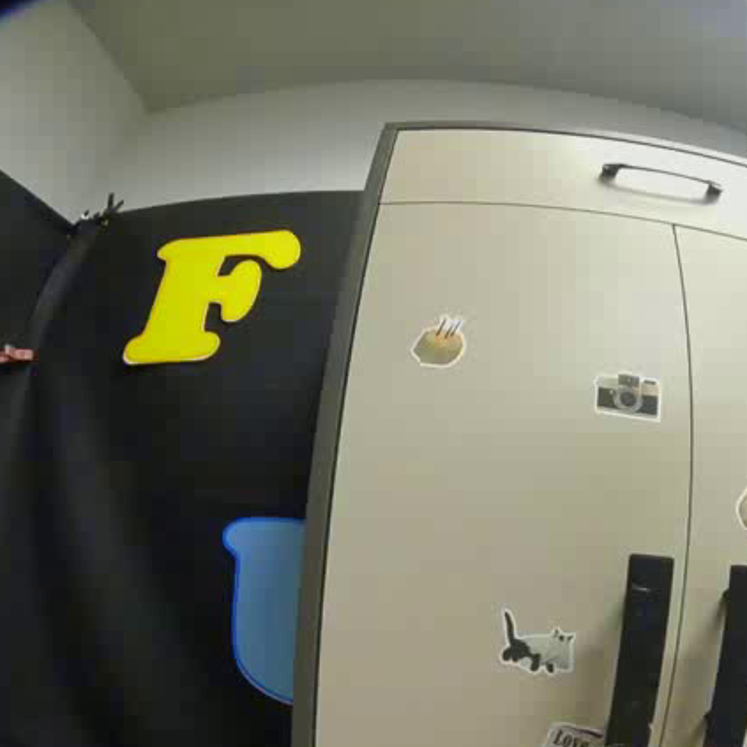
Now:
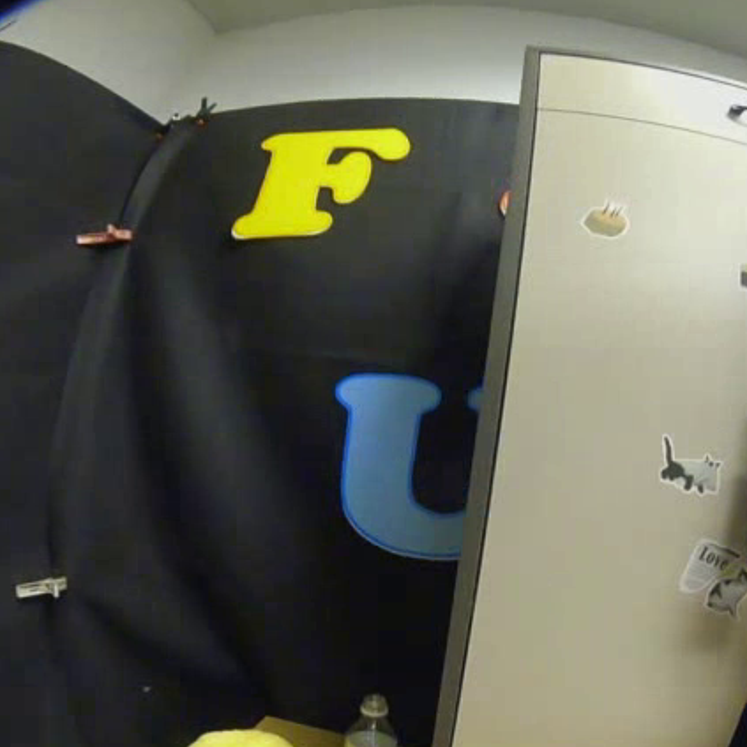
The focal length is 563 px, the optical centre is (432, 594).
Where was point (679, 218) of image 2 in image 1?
[525, 330]
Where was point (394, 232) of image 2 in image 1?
[281, 353]
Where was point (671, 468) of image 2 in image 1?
[513, 646]
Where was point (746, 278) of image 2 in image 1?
[604, 395]
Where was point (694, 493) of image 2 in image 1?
[543, 673]
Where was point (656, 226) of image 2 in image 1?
[500, 341]
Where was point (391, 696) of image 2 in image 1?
out of view
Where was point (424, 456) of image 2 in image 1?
hidden
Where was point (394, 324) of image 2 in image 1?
[281, 459]
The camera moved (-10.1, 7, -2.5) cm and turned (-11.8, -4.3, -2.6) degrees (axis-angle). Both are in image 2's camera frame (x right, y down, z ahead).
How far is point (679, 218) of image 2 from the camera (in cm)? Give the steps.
Same point in image 1: (525, 330)
Lens distortion: too large to triangulate
Estimated depth ≈ 34.4 cm
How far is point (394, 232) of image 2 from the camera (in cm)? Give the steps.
Same point in image 1: (281, 353)
Lens distortion: too large to triangulate
Estimated depth ≈ 74.3 cm
